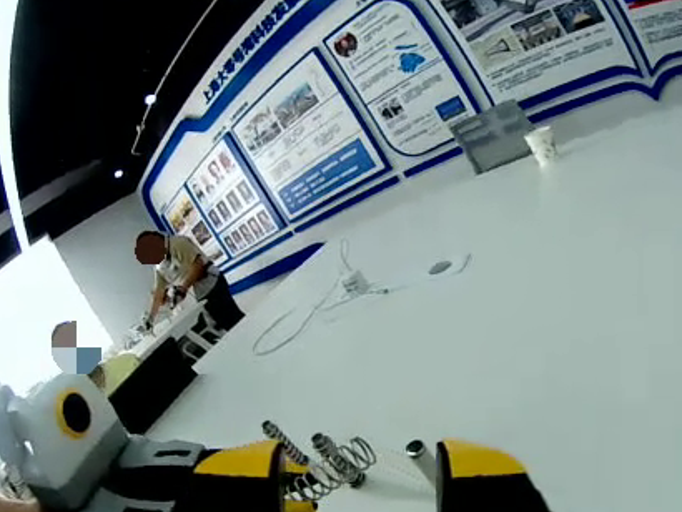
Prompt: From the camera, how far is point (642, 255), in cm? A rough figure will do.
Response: 26 centimetres.

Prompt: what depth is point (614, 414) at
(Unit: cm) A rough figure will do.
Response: 15 centimetres.

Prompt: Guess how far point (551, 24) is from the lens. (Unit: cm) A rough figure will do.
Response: 138 centimetres.

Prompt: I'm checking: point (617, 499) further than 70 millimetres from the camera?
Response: Yes.

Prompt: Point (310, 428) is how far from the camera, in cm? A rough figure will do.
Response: 34 centimetres.

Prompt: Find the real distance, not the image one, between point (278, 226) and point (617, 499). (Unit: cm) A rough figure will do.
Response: 340 centimetres.

